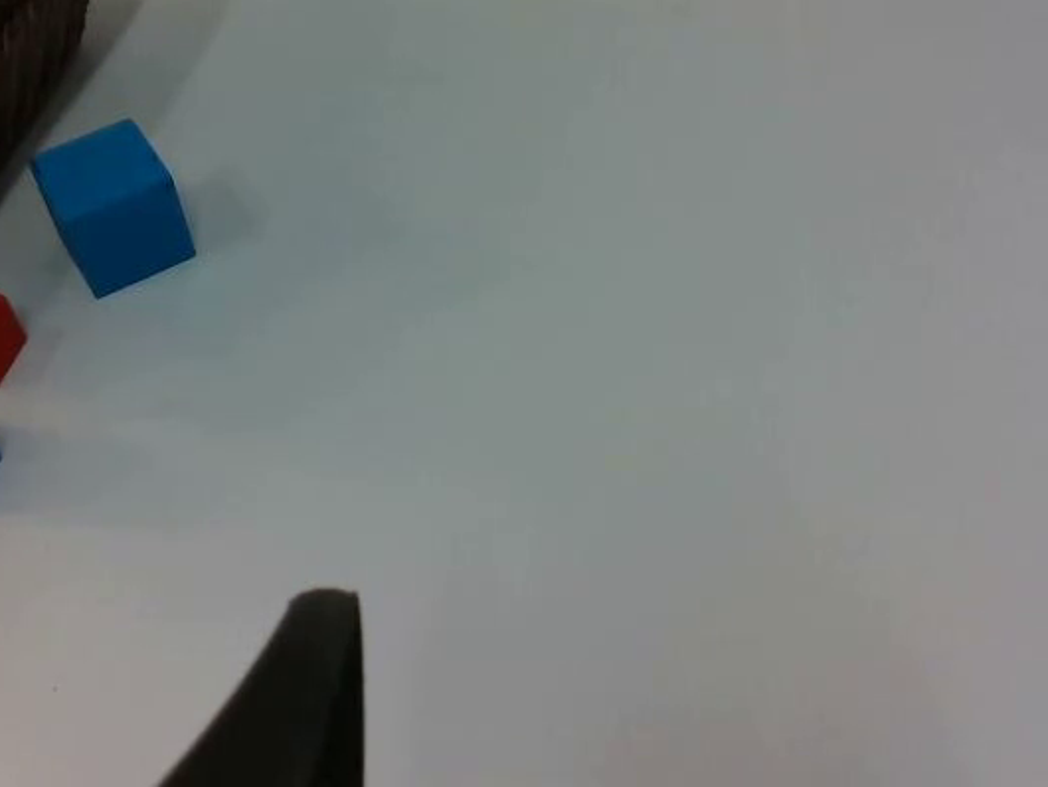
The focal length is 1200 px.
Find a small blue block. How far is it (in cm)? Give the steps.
Location: (109, 194)
Edges: (85, 138), (146, 275)
Size in the image = sqrt((146 - 85)^2 + (275 - 138)^2) = 150 px
True size ≈ 6.6 cm
Depth = focal length * true size / size in the image = 1200 * 6.6 / 150 = 52.8 cm
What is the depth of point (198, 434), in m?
0.493
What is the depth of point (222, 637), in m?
0.433
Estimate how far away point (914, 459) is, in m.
0.463
